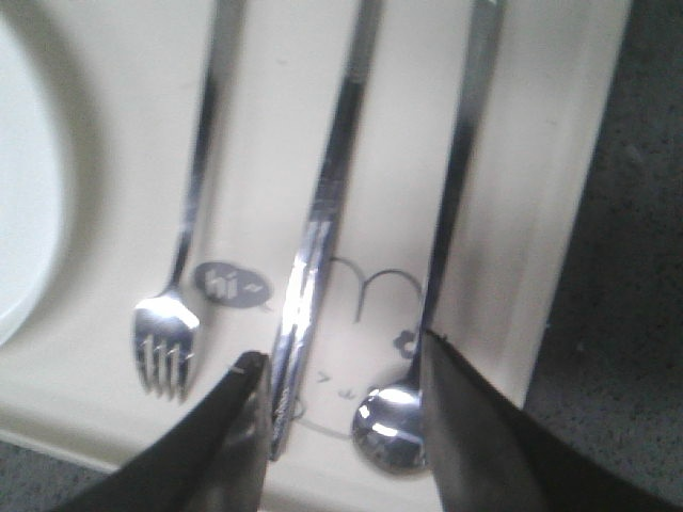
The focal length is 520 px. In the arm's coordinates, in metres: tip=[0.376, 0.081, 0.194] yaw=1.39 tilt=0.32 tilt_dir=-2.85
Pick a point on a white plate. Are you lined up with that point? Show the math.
White plate: pixel (32, 180)
Where the gripper would land: (380, 315)
Error right in the picture ≈ -0.130 m
Error up in the picture ≈ 0.051 m
Picture right, in the arm's axes = (cos(yaw), sin(yaw)) = (cos(1.39), sin(1.39)) = (0.180, 0.984)
Picture up, in the arm's axes = (-sin(yaw), cos(yaw)) = (-0.984, 0.180)
Move = error right * picture right + error up * picture up = -0.130 * (0.180, 0.984) + 0.051 * (-0.984, 0.180) = (-0.074, -0.119) m
Goal = tip + move = (0.376, 0.081) + (-0.074, -0.119) = (0.302, -0.038) m
Distance to move = sqrt((-0.074)^2 + (-0.119)^2) = 0.140 m
Lined up (within 0.02 m)? 0.140 >= 0.02, so no
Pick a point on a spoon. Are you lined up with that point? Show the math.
Spoon: pixel (387, 436)
Where the gripper would land: (380, 315)
Error right in the picture ≈ 0.001 m
Error up in the picture ≈ -0.047 m
Picture right, in the arm's axes = (cos(yaw), sin(yaw)) = (cos(1.39), sin(1.39)) = (0.180, 0.984)
Picture up, in the arm's axes = (-sin(yaw), cos(yaw)) = (-0.984, 0.180)
Move = error right * picture right + error up * picture up = 0.001 * (0.180, 0.984) + (-0.047) * (-0.984, 0.180) = (0.046, -0.007) m
Goal = tip + move = (0.376, 0.081) + (0.046, -0.007) = (0.422, 0.074) m
Distance to move = sqrt(0.046^2 + (-0.007)^2) = 0.047 m
Lined up (within 0.02 m)? 0.047 >= 0.02, so no
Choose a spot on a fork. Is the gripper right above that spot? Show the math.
Fork: pixel (164, 324)
Where the gripper would land: (380, 315)
Error right in the picture ≈ -0.083 m
Error up in the picture ≈ -0.004 m
Picture right, in the arm's axes = (cos(yaw), sin(yaw)) = (cos(1.39), sin(1.39)) = (0.180, 0.984)
Picture up, in the arm's axes = (-sin(yaw), cos(yaw)) = (-0.984, 0.180)
Move = error right * picture right + error up * picture up = -0.083 * (0.180, 0.984) + (-0.004) * (-0.984, 0.180) = (-0.011, -0.082) m
Goal = tip + move = (0.376, 0.081) + (-0.011, -0.082) = (0.365, -0.001) m
Distance to move = sqrt((-0.011)^2 + (-0.082)^2) = 0.083 m
Lined up (within 0.02 m)? 0.083 >= 0.02, so no
